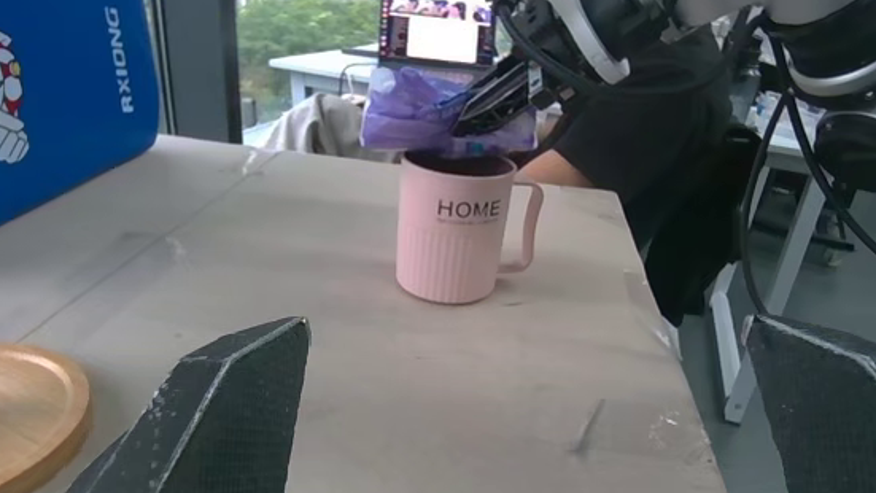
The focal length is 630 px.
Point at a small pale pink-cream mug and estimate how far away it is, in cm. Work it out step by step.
Location: (457, 201)
Opposite edges: (465, 302), (473, 158)
Size in pixels = sqrt((473 - 465)^2 + (302 - 158)^2) = 144 px
Actual size: about 9.9 cm
Depth = focal length * actual size / size in pixels = 630 * 9.9 / 144 = 43.3 cm
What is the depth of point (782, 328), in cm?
9.6
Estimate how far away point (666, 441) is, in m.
0.334
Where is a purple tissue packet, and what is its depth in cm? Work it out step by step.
Location: (414, 107)
Opposite edges: (446, 154), (454, 82)
Size in pixels = sqrt((454 - 446)^2 + (154 - 82)^2) = 72 px
Actual size: about 4.6 cm
Depth = focal length * actual size / size in pixels = 630 * 4.6 / 72 = 40.2 cm
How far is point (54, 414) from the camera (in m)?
0.284
